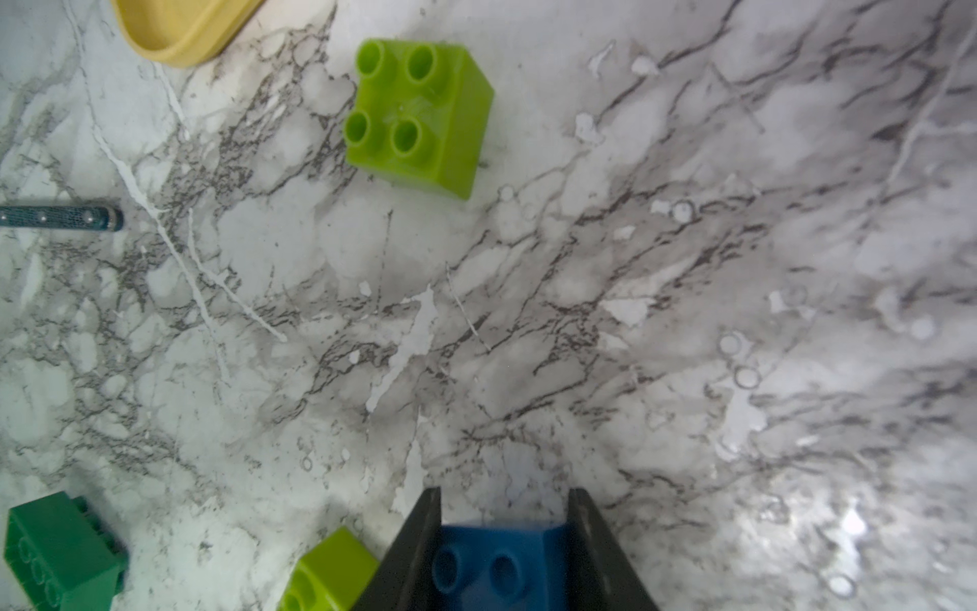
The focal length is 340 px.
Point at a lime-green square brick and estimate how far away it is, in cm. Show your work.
Location: (419, 117)
Edges: (356, 98), (485, 127)
Apparent span = sqrt((485 - 356)^2 + (127 - 98)^2) = 132 px
Actual span ≈ 3.5 cm
Distance = focal length * actual span / apparent span = 340 * 3.5 / 132 = 9.0 cm
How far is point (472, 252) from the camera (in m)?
0.099
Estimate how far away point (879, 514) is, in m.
0.071
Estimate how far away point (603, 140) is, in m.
0.085
